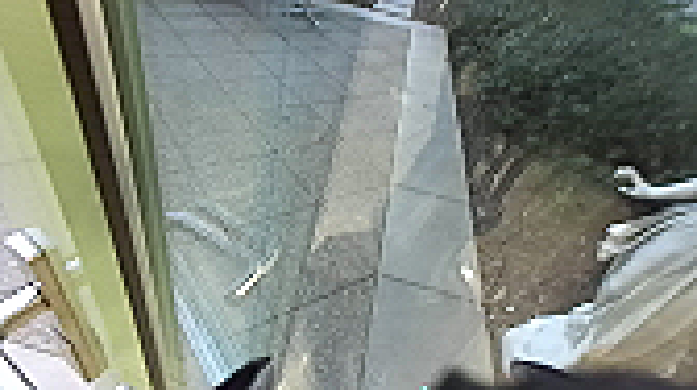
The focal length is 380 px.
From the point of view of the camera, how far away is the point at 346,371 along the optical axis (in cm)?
168.7

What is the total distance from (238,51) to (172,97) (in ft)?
0.279

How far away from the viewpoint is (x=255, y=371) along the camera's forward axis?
0.117 meters

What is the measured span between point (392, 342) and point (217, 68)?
1.663m

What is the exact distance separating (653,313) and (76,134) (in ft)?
4.151

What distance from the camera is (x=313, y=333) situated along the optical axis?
157.4cm

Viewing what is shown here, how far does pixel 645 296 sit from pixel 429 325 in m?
1.015

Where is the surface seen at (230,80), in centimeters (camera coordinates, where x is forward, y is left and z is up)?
(45.4, 14.3, 13.9)

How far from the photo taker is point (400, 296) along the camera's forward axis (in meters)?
1.846

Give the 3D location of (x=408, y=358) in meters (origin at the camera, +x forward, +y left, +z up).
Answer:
(1.770, -0.289, -0.777)

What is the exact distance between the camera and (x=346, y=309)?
67.64 inches

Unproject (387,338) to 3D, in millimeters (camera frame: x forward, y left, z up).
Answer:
(1792, -193, -687)

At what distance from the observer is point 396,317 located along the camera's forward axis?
183.8 cm

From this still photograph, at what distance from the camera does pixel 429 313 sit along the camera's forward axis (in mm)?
1842

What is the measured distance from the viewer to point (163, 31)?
30.7 centimetres

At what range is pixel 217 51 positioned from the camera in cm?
37.4
